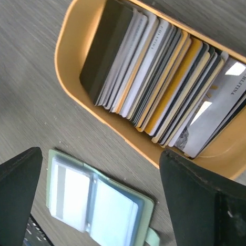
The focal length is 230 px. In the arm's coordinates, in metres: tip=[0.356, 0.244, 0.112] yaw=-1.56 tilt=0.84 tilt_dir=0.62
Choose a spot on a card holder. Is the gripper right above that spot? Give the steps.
Card holder: pixel (93, 204)
Spot straight below the gripper: (139, 132)
Offset right in the picture ≈ -0.072 m
Offset up in the picture ≈ -0.110 m
Picture right, in the arm's axes = (cos(yaw), sin(yaw)) = (cos(-1.56), sin(-1.56)) = (0.011, -1.000)
Picture up, in the arm's axes = (-sin(yaw), cos(yaw)) = (1.000, 0.011)
Move = offset right × picture right + offset up × picture up = -0.072 × (0.011, -1.000) + (-0.110) × (1.000, 0.011) = (-0.111, 0.071) m
Goal = tip + move = (0.356, 0.244) + (-0.111, 0.071) = (0.245, 0.315) m
Distance to move = √((-0.111)² + 0.071²) = 0.132 m
Lined up (within 0.02 m)? 0.132 ≥ 0.02, so no
